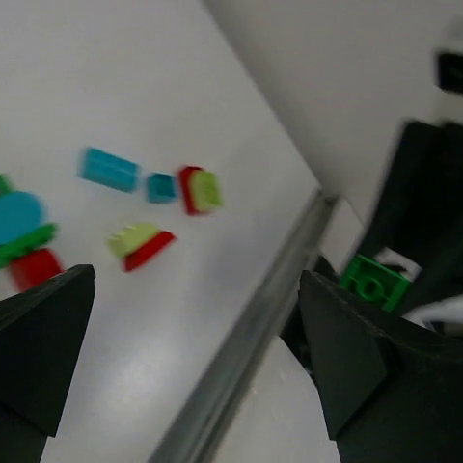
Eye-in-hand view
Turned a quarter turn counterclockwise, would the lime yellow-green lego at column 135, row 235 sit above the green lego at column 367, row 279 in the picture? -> no
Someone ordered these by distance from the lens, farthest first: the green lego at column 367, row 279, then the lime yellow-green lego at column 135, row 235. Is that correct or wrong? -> wrong
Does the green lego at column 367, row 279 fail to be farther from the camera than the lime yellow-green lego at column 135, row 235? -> yes
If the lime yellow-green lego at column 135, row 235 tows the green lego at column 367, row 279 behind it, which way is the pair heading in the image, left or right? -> left
